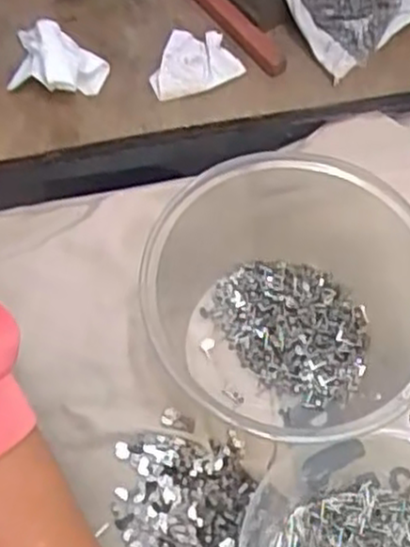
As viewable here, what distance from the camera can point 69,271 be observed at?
42.1 cm

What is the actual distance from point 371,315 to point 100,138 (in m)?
0.18

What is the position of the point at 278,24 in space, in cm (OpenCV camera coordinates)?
(4.5, -15.2, 45.5)

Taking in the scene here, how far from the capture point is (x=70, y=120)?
0.44 meters

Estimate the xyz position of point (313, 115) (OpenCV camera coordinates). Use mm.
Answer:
(66, -96, 451)

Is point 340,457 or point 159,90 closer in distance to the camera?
point 340,457

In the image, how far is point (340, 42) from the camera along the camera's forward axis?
0.46 metres

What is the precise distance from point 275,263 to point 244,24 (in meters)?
0.15

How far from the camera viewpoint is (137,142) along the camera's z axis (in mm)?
442

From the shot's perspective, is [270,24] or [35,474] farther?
[270,24]

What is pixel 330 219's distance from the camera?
0.43 metres

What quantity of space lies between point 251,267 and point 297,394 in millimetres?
77

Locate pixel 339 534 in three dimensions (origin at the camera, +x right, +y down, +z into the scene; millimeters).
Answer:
(64, 124, 360)

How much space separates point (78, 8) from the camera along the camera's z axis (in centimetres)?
47.7

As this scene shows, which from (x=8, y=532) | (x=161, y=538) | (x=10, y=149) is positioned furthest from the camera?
(x=10, y=149)

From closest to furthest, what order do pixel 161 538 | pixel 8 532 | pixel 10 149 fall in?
pixel 8 532, pixel 161 538, pixel 10 149

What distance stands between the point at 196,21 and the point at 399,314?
21.9 centimetres

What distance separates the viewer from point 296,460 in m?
0.38

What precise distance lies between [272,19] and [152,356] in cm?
21.5

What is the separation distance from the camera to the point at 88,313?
409 millimetres

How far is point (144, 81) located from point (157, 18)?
50 mm

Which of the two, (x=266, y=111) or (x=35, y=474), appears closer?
(x=35, y=474)

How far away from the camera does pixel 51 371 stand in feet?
1.31
